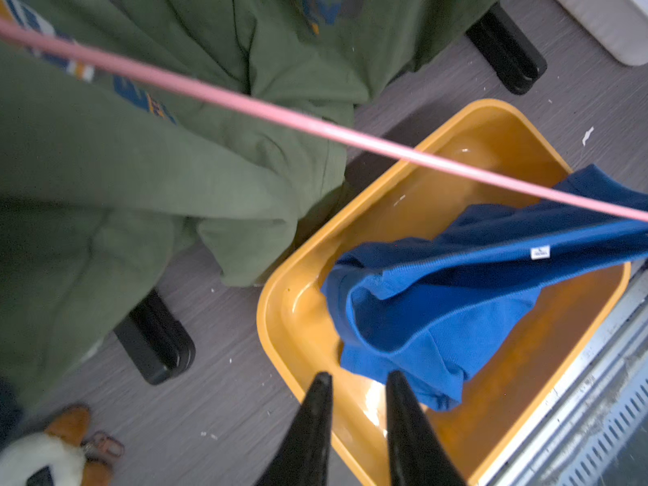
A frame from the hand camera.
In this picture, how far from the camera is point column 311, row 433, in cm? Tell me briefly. The range from the camera to point column 311, row 433 is 7.1cm.
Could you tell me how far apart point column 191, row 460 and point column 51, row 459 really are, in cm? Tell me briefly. The distance from point column 191, row 460 to point column 51, row 459 is 11.2cm.
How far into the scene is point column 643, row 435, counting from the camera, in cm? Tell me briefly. Point column 643, row 435 sits 29.6cm from the camera.
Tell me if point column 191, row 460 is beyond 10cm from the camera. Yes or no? yes
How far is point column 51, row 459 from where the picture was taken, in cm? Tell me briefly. The z-distance from the camera to point column 51, row 459 is 27.7cm.
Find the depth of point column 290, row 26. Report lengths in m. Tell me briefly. Point column 290, row 26 lies at roughly 0.249m from the camera.
